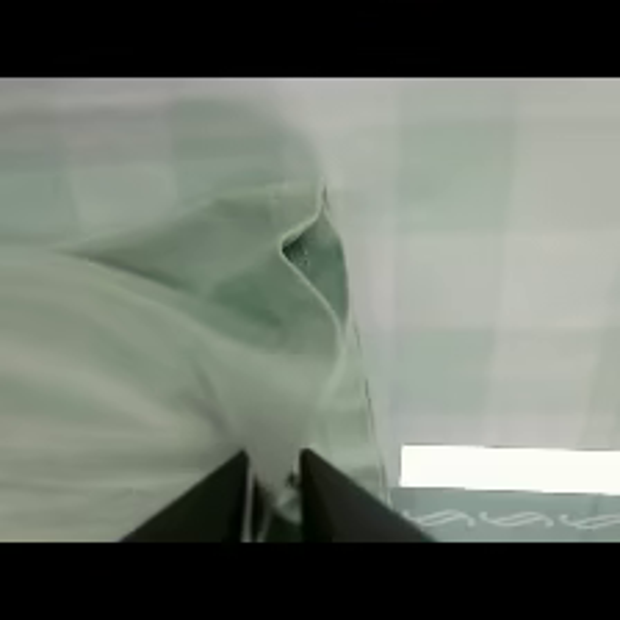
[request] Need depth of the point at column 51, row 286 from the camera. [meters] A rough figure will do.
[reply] 0.25 meters.
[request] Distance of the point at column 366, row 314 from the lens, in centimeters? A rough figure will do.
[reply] 26 centimeters.
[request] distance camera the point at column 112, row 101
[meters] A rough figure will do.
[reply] 0.23 meters.
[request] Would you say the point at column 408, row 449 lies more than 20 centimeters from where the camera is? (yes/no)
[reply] Yes.
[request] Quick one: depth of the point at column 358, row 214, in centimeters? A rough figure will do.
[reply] 24 centimeters.
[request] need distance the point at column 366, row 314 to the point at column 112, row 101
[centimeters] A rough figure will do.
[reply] 12 centimeters.
